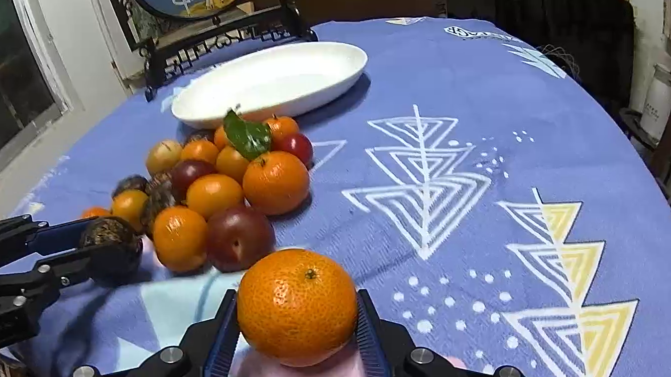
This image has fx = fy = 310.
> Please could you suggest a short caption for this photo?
Gripper picking fruit at a table
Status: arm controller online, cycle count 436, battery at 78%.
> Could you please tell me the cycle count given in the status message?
436 cycles
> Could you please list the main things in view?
Oranges, dark red fruit, white plate, blue patterned cloth, black grippers
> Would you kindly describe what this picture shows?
A black gripper holds an orange fruit above a table with a blue patterned cloth, where a pile of mixed fruit sits near an empty white plate.
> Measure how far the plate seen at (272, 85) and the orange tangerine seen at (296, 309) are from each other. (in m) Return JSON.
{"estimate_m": 0.374}
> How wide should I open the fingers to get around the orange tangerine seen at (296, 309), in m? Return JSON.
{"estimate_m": 0.043}
